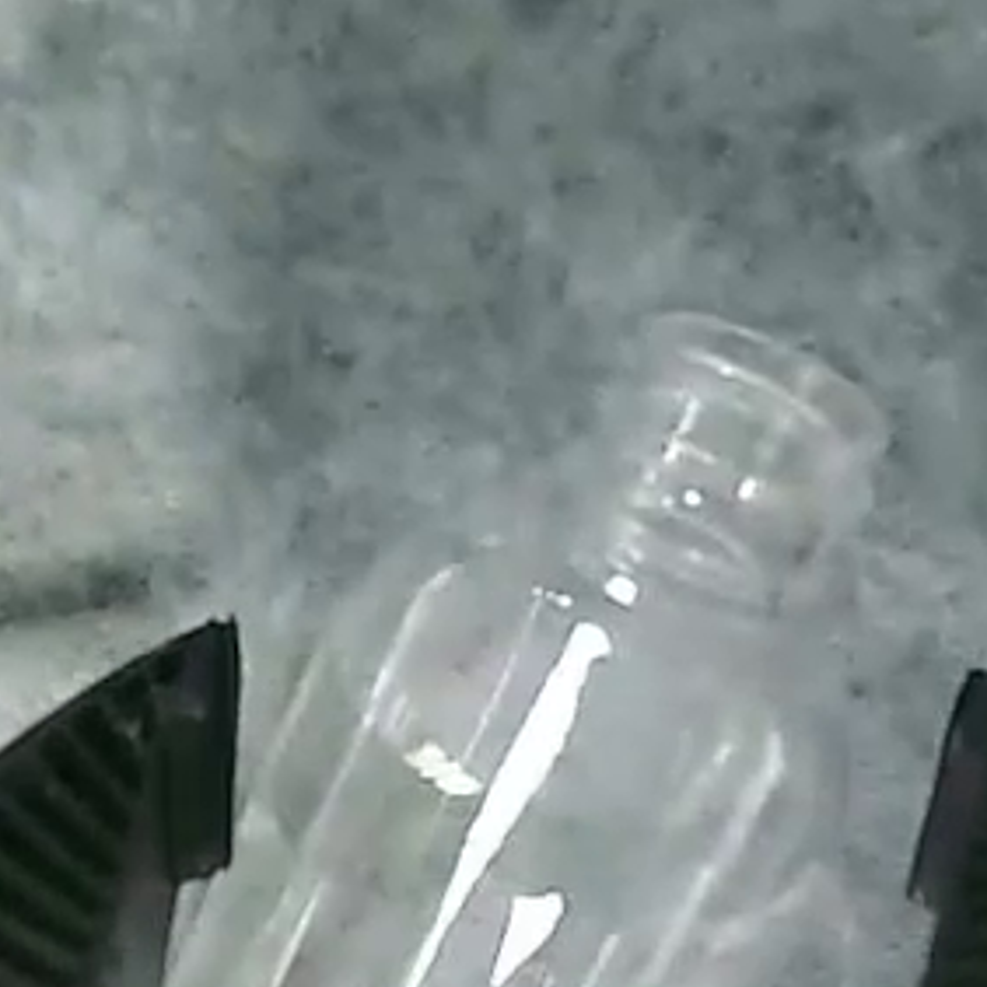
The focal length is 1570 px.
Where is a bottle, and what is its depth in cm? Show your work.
Location: (551, 789)
Edges: (285, 725), (767, 951)
Size in pixels = sqrt((767 - 285)^2 + (951 - 725)^2) = 532 px
Real size: about 5.1 cm
Distance from the camera = focal length * real size / size in pixels = 1570 * 5.1 / 532 = 15.1 cm
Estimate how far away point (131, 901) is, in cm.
10.3
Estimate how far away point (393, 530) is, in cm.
13.8
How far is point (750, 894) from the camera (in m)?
0.15
